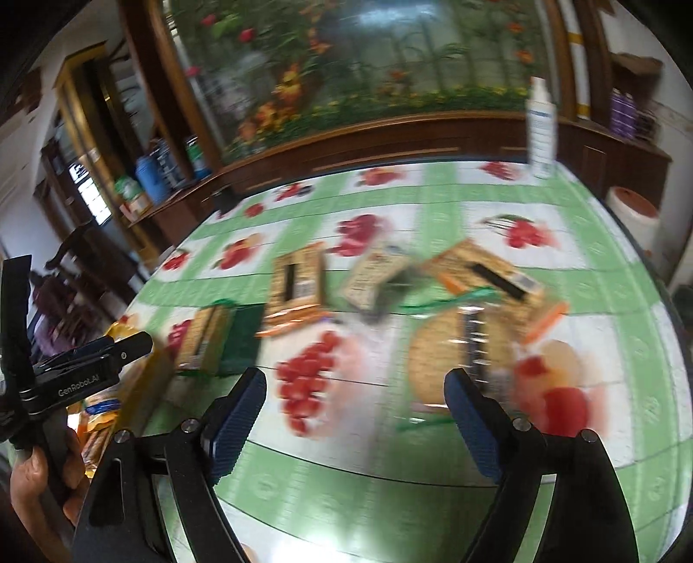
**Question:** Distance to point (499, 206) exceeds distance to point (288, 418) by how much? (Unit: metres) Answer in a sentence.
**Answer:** Point (499, 206) sits deeper in the scene than point (288, 418), by 0.113 m.

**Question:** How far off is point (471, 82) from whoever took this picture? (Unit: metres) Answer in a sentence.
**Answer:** The range from the camera to point (471, 82) is 0.755 m.

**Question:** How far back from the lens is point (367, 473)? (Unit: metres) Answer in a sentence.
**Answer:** Point (367, 473) is at a depth of 0.145 m.

